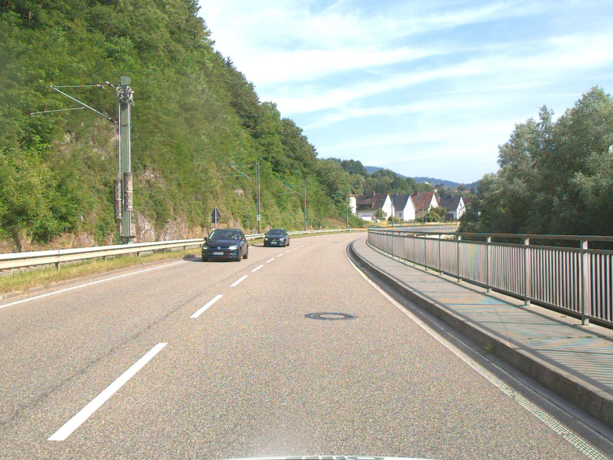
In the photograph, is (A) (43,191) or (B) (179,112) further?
(B) (179,112)

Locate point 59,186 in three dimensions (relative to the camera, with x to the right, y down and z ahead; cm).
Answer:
(-1471, -249, 3673)

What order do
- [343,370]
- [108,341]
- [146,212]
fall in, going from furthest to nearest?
1. [146,212]
2. [108,341]
3. [343,370]

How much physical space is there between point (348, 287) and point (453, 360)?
9.18 meters

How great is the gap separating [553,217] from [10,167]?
42.5 metres

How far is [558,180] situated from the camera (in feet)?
177

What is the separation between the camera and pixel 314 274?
67.9ft

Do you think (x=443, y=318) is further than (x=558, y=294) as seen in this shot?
Yes

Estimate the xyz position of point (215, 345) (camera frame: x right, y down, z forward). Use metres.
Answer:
(-1.20, 1.46, 8.19)

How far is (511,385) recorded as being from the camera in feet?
20.3

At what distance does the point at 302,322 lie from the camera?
10276 millimetres

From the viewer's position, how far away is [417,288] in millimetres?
14636

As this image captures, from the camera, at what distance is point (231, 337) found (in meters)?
8.70

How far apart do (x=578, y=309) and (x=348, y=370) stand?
410 cm

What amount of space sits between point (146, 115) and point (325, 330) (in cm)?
4936

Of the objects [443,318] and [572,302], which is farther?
[443,318]

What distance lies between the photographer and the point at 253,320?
10.3m

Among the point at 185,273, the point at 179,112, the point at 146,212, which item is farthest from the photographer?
the point at 179,112

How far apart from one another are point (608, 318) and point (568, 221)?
44.9 m

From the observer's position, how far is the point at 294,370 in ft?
22.0

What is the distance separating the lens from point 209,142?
79.1 metres

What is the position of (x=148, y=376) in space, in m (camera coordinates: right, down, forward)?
(-1.64, 1.44, 6.38)

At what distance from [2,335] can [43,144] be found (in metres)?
32.2
